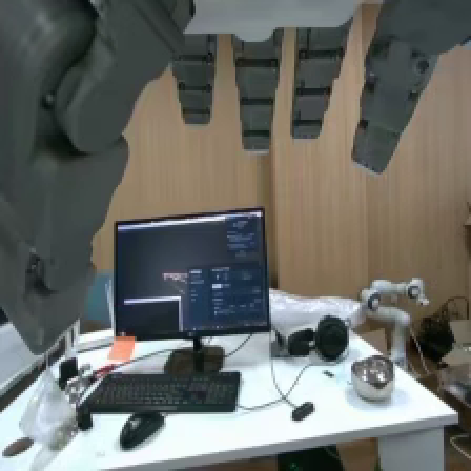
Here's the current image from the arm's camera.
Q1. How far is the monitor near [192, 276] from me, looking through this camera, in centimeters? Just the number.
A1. 101.7

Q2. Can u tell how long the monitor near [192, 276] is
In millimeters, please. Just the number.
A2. 539

